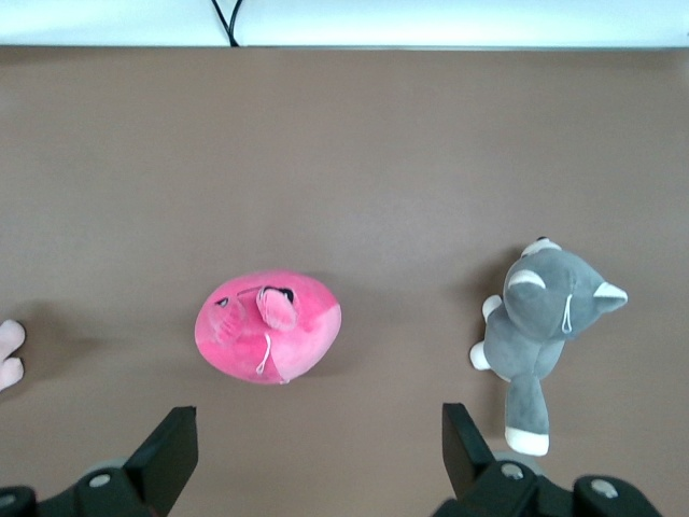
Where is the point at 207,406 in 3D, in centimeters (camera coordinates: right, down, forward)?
(-21.1, 22.1, 62.6)

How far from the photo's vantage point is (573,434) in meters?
0.632

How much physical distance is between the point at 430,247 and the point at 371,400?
0.813 feet

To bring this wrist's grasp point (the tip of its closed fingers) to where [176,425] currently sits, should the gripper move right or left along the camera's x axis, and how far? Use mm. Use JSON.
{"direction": "left", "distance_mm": 44}

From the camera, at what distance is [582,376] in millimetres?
633

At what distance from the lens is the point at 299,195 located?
0.631 meters

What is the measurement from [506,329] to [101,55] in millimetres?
718

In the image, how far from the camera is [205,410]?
2.053 ft

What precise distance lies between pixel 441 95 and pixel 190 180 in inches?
15.95

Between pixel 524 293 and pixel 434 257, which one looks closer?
pixel 524 293

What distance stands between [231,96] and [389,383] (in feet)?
1.634

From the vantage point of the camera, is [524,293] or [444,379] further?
[444,379]

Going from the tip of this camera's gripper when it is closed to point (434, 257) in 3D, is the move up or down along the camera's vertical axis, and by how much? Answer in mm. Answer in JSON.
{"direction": "up", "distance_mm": 63}

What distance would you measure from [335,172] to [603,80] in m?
0.440

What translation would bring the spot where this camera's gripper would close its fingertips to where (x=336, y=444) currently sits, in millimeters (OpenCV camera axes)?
(-5, 219, 465)

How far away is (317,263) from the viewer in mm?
630

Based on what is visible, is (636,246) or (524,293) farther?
(636,246)

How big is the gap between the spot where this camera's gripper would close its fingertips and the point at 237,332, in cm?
31.4

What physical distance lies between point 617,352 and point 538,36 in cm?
49.7

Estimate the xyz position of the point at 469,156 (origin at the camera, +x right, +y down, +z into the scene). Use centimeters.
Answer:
(18.8, -15.8, 63.5)

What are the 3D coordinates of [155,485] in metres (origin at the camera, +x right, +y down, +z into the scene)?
(-0.055, 0.064, 0.118)

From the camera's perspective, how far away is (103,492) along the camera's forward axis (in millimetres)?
99

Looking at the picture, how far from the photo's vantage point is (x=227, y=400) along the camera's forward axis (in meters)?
0.627

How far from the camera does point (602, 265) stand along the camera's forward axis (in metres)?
0.635

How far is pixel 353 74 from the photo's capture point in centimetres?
63.5
